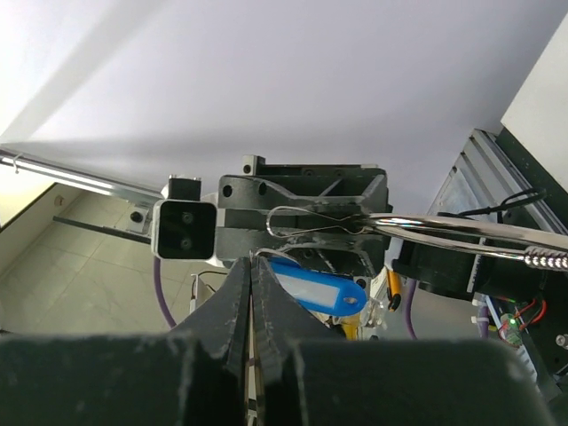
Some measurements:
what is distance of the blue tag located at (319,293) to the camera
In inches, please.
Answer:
7.8 inches
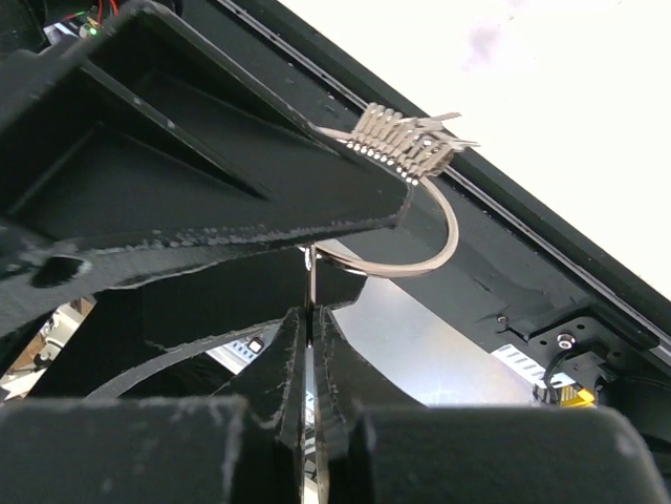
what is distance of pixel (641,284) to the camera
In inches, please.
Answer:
13.8 inches
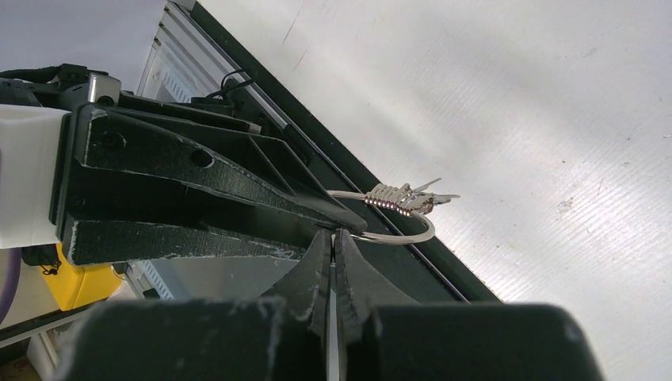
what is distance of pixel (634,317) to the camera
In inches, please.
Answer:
12.1 inches
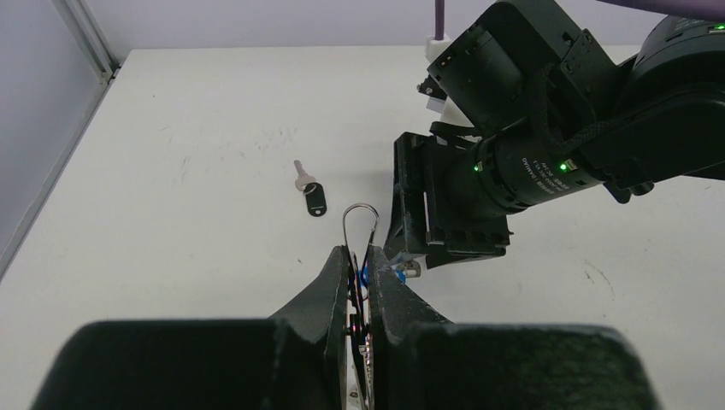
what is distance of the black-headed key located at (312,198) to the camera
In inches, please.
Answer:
17.2 inches
